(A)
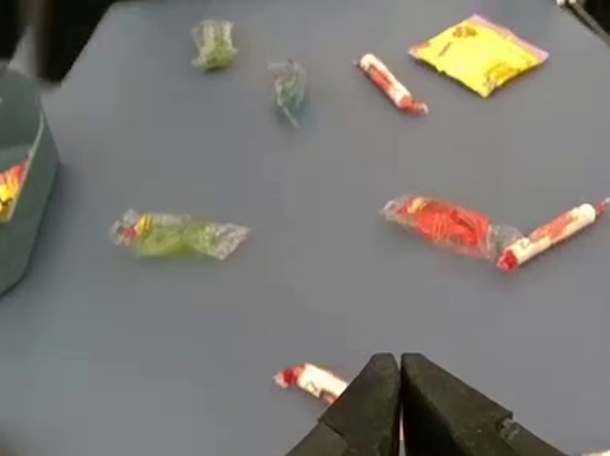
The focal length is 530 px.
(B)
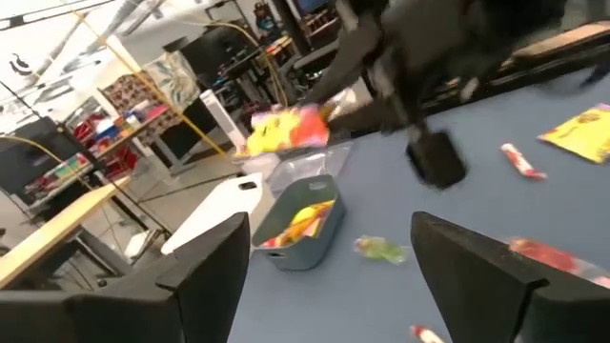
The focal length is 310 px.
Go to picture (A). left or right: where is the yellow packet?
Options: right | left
right
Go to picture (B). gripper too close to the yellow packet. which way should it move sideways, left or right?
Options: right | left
left
